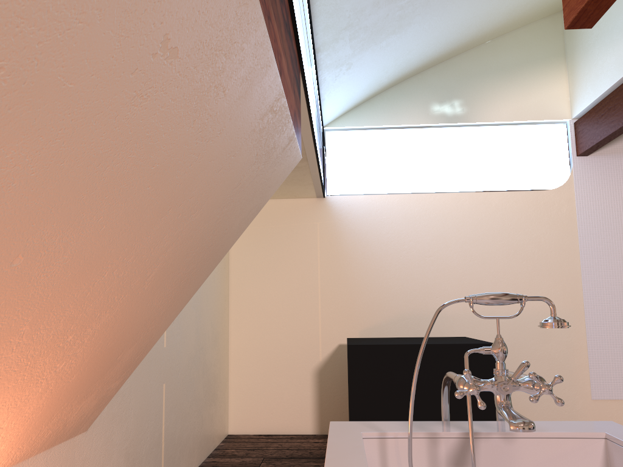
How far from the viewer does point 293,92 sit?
176cm

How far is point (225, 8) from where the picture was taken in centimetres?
93

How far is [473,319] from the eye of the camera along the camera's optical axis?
4294 millimetres

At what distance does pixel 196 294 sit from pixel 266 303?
104 centimetres

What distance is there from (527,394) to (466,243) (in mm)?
1273

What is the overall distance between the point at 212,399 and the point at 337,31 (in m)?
2.58

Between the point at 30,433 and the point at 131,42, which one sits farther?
the point at 30,433

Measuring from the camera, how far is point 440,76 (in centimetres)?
461

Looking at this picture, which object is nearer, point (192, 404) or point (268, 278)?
point (192, 404)

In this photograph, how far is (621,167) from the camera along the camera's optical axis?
4.38m

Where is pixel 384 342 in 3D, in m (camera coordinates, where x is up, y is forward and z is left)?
(-0.56, 3.47, -0.47)

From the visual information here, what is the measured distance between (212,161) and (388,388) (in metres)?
2.26

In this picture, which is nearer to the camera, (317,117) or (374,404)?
(374,404)

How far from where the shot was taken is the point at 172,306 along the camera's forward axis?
184 centimetres

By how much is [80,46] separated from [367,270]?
3784 millimetres

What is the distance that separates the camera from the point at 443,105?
4557 mm

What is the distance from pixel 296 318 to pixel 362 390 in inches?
50.4

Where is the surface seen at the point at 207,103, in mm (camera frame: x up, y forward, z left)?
(309, 1095, 212)

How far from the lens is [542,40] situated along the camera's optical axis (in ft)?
15.1

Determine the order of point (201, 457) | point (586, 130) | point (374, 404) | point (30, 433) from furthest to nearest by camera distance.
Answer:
point (586, 130) > point (201, 457) > point (374, 404) > point (30, 433)

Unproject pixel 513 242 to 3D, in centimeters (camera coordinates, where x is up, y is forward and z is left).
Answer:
(10, 434, -163)

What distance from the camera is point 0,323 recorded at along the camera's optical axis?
3.16 ft

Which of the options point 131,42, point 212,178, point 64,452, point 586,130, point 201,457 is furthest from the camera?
point 586,130
